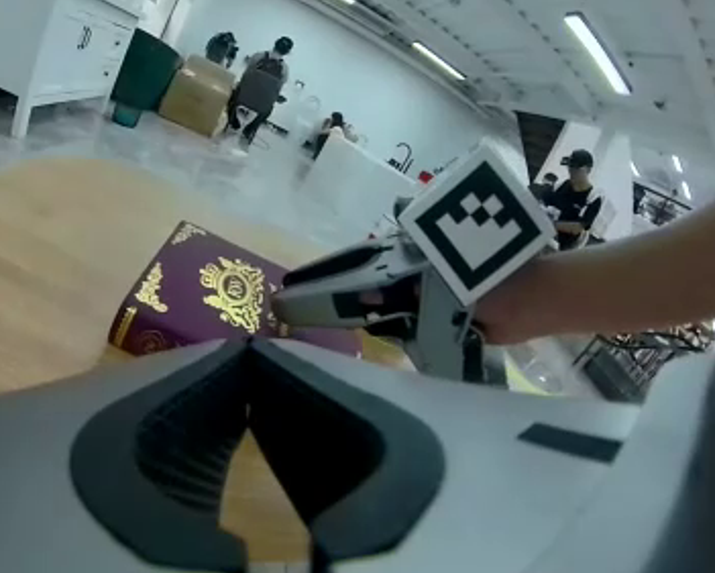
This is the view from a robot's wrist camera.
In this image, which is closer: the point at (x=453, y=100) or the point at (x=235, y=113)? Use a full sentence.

For the point at (x=453, y=100) versus the point at (x=235, y=113), closer to the camera is the point at (x=235, y=113).

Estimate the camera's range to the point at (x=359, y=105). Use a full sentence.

Along the camera's viewing axis, the point at (x=359, y=105) is 15.2 feet out.

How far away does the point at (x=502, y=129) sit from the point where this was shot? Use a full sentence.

From the lens, the point at (x=502, y=129) is about 18.6 feet away.

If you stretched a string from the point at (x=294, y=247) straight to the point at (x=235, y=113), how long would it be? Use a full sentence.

Going straight from the point at (x=294, y=247) to the point at (x=235, y=113) covers 11.3 feet.

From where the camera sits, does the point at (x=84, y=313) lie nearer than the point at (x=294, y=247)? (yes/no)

yes

